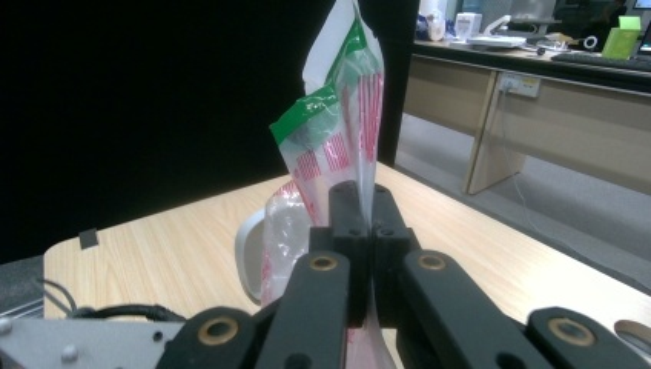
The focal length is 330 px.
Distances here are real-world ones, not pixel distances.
The distance of pixel column 584, row 168 from pixel column 157, row 226 is about 67.7 in.
The z-distance from the camera to pixel column 614, row 177 is 55.2 in.
From the lens, pixel column 112, row 22 is about 27.4 in away.
For pixel column 157, row 226 versus pixel column 584, row 168, closer to the camera is pixel column 157, row 226.
Comparing pixel column 330, row 262 with pixel column 185, row 212, the nearer to the camera is pixel column 330, row 262.
